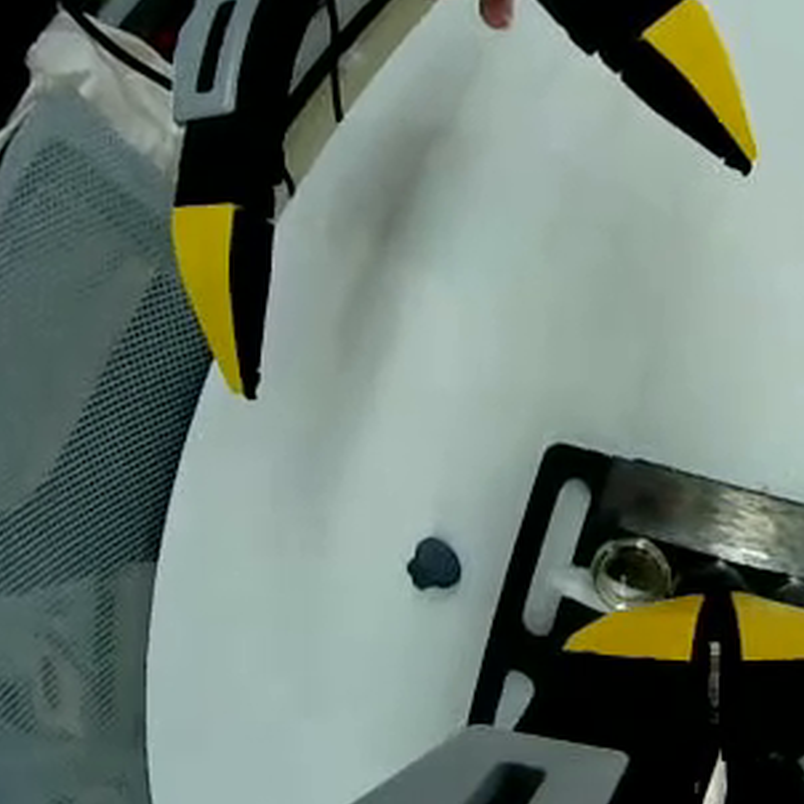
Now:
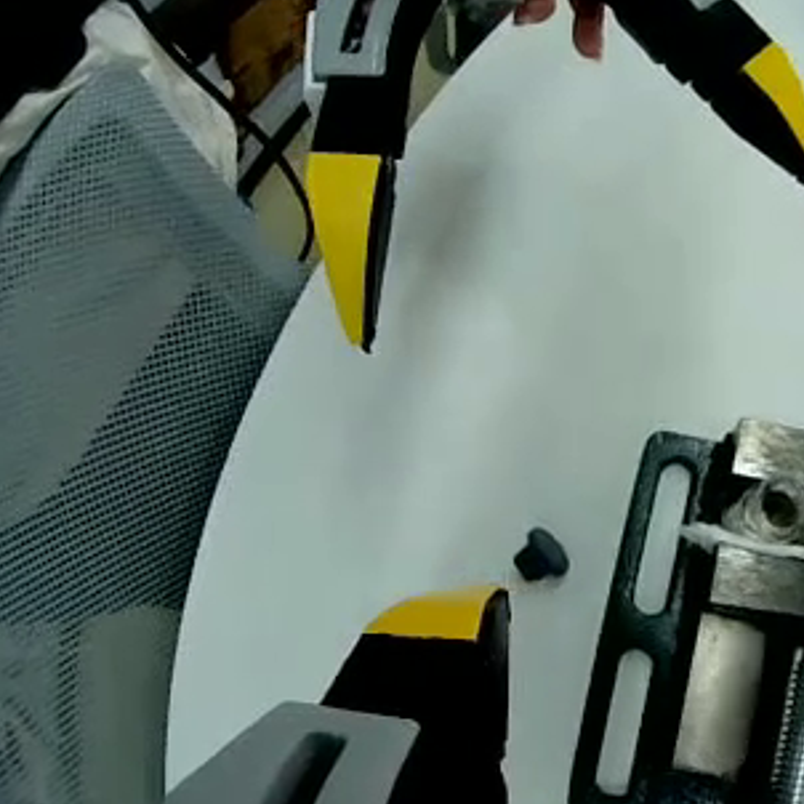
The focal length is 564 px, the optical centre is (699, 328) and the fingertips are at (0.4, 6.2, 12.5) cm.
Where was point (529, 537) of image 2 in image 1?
[418, 548]
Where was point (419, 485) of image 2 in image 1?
[339, 484]
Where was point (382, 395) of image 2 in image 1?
[317, 397]
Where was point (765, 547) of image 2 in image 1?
[615, 606]
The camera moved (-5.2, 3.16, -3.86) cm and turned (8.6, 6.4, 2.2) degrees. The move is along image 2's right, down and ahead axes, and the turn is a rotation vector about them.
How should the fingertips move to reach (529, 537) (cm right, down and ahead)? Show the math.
Match in image 1: (418, 548)
Lens distortion: too large to triangulate
Depth ≈ 18.1 cm
Right of the camera ≈ -5.9 cm
Down from the camera ≈ 7.3 cm
From the fingertips = (right, down, depth) − fingertips = (-5.9, 7.3, 18.1) − (0.4, 6.2, 12.5) = (-6.3, 1.1, 5.6) cm
Between the fingers? no
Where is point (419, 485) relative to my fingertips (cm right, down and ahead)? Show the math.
Match in image 1: (339, 484)
Lens distortion: too large to triangulate
Depth ≈ 19.5 cm
Right of the camera ≈ -11.0 cm
Down from the camera ≈ 6.2 cm
From the fingertips = (right, down, depth) − fingertips = (-11.0, 6.2, 19.5) − (0.4, 6.2, 12.5) = (-11.4, 0.0, 7.0) cm
Between the fingers? no
